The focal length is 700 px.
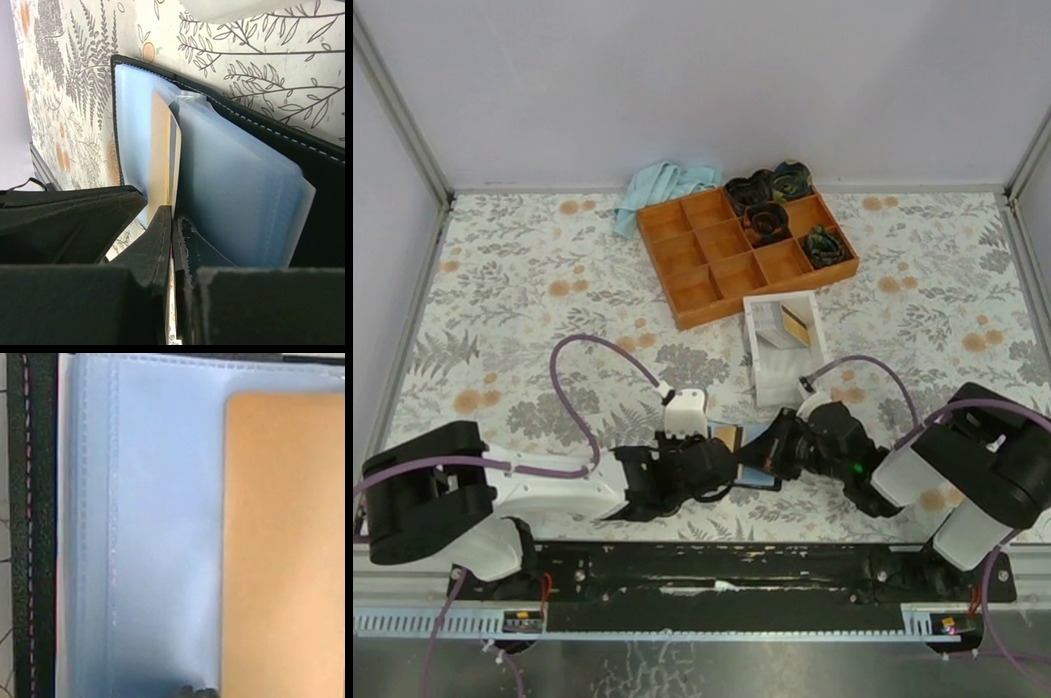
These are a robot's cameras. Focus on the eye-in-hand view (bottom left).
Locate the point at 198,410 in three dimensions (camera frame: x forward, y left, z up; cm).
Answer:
(15.0, -0.6, 2.4)

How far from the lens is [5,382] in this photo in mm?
149

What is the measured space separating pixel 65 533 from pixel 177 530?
0.02 m

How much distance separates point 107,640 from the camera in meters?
0.15

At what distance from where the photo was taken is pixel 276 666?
14.9 centimetres

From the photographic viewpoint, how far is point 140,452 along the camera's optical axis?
148 millimetres

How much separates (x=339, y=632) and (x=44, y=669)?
6.4 centimetres

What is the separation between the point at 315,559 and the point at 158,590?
0.03 m

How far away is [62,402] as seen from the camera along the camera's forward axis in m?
0.15

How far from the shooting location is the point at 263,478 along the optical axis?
0.15 metres

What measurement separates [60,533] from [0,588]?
17 mm

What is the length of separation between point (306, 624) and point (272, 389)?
51 millimetres

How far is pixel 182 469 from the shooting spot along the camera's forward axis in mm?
149

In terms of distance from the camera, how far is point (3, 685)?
0.15 metres

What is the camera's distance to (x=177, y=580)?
149 mm

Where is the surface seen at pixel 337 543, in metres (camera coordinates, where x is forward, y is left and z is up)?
(0.149, -0.035, -0.004)

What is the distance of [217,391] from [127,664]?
2.40 inches

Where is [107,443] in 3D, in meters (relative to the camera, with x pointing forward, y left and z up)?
(0.147, 0.013, 0.017)
